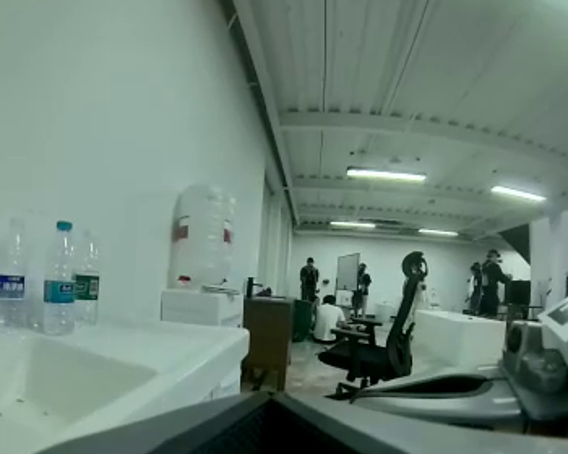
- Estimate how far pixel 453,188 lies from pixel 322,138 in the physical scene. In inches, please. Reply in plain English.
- Measured point to point, pixel 322,138 and pixel 453,188 are 116.0 inches apart.
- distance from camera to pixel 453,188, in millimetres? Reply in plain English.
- From the lens, pixel 453,188 is about 4391 millimetres away.
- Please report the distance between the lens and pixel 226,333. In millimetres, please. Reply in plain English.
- Seen from the camera, pixel 226,333 lies at a depth of 446 millimetres.
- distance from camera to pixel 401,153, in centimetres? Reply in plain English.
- The camera sees pixel 401,153 at a depth of 359.8 centimetres.
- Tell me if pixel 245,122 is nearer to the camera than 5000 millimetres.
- Yes
